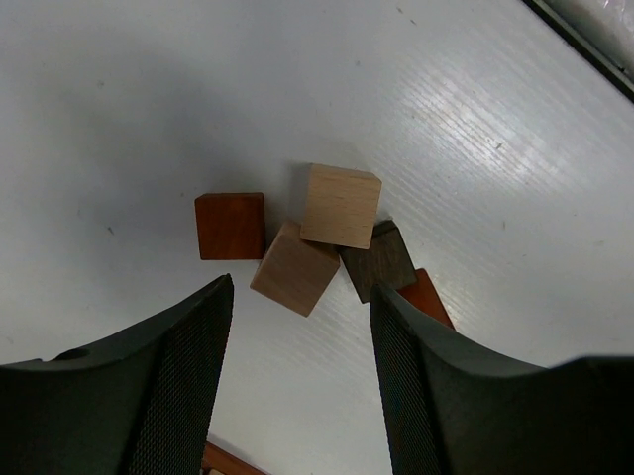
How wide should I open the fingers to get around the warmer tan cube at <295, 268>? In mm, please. 30 millimetres
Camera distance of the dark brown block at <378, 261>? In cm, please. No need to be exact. 18 centimetres
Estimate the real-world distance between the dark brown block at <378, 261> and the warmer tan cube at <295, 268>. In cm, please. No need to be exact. 4 centimetres
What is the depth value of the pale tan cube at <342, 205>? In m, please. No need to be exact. 0.16 metres
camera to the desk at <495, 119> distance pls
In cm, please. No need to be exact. 18 centimetres
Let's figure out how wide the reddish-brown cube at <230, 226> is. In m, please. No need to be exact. 0.03 metres
